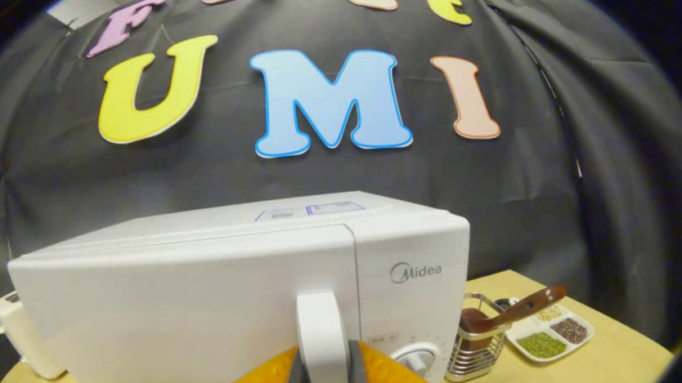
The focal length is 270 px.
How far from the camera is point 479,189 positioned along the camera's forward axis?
2.027 ft

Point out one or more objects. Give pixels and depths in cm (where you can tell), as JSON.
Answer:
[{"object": "wire basket", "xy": [476, 345]}, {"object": "white microwave oven", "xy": [193, 304], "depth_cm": 11.9}, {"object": "white toaster", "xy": [27, 340]}]

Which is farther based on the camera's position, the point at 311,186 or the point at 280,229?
the point at 311,186

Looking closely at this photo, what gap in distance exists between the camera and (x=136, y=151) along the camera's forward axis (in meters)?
0.458

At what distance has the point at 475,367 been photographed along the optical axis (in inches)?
8.96

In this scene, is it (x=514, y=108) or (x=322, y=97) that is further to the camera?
(x=514, y=108)

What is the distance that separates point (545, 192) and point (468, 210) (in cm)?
34.1

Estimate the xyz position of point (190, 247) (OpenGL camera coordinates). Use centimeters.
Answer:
(-8.6, -3.4, -12.9)

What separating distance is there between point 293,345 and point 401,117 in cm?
59.9

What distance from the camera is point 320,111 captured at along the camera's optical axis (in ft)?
1.859

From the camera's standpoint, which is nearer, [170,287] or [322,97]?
[170,287]

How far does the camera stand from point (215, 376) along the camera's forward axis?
120 mm

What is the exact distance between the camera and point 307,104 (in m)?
0.562

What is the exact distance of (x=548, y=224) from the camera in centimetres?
63.4

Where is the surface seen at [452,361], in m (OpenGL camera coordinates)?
(0.145, -0.230, -0.237)

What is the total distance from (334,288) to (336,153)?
460mm

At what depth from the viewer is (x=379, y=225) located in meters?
0.148

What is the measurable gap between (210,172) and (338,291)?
475 millimetres
